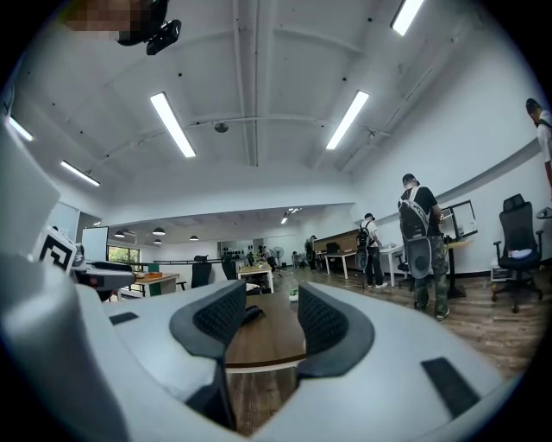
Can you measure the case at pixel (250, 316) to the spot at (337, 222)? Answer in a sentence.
The straight-line distance between the case at pixel (250, 316) and the spot at (337, 222) is 4.79 m.
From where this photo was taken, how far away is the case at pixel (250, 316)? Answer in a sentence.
In this image, the depth of the case at pixel (250, 316) is roughly 0.59 m.
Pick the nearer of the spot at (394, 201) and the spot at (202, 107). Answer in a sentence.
In the depth comparison of the spot at (394, 201) and the spot at (202, 107), the closer one is the spot at (202, 107).
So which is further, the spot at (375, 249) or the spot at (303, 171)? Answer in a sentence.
When the spot at (375, 249) and the spot at (303, 171) are compared by camera distance, the farther is the spot at (303, 171).
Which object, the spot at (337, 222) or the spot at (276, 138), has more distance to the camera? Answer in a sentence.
Of the spot at (337, 222) and the spot at (276, 138), the more distant from the viewpoint is the spot at (337, 222).
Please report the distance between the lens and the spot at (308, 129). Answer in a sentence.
Seen from the camera, the spot at (308, 129) lies at a depth of 2.40 m.
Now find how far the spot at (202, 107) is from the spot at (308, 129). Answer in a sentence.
A straight line from the spot at (308, 129) to the spot at (202, 107) would be 2.12 m long.
